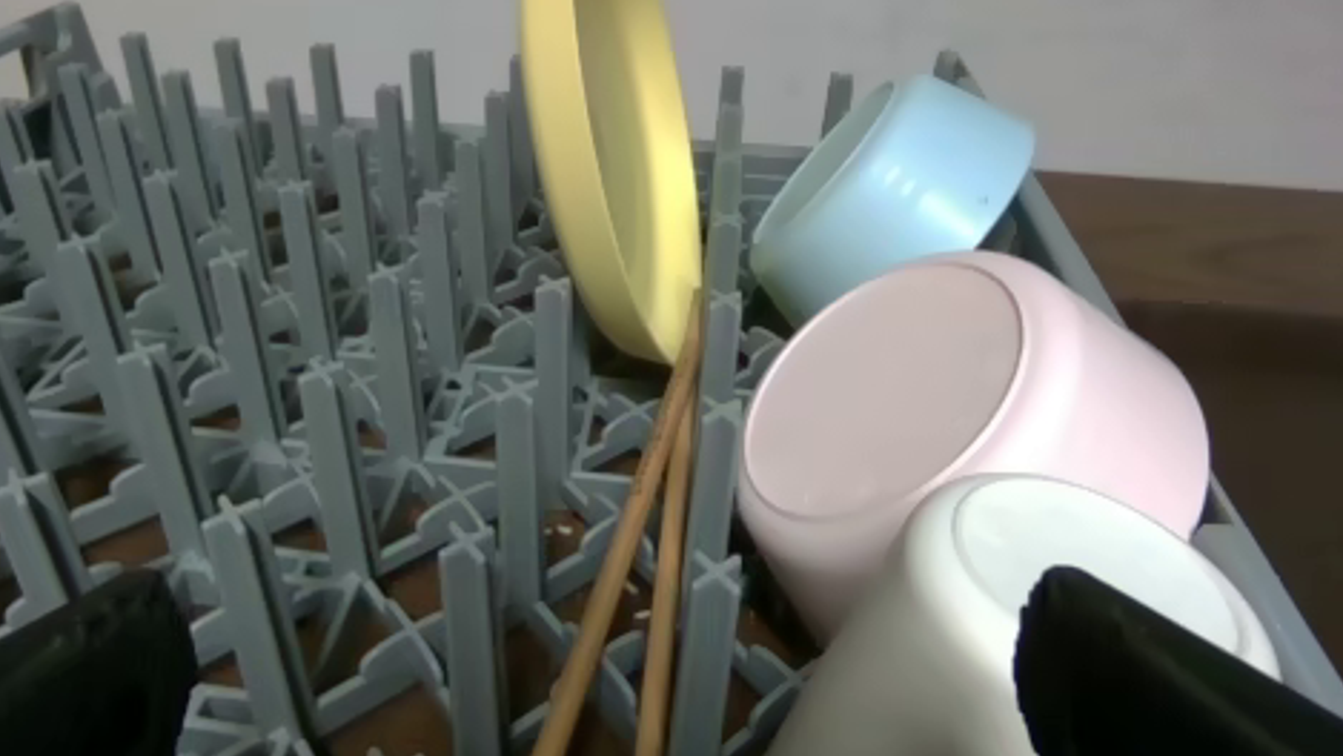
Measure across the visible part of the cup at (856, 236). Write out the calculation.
Actual size ≈ 10.2 cm
Edges: (783, 310), (990, 103)
Apparent size = √((990 − 783)² + (310 − 103)²) = 293 px
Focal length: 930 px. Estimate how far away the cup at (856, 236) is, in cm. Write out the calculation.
Depth = focal length × actual size / apparent size = 930 × 10.2 / 293 = 32.4 cm
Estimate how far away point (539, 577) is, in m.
0.276
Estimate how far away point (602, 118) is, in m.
0.375
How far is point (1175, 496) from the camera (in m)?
0.198
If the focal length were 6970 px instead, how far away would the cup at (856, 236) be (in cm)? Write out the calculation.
Depth = focal length × actual size / apparent size = 6970 × 10.2 / 293 = 242.6 cm
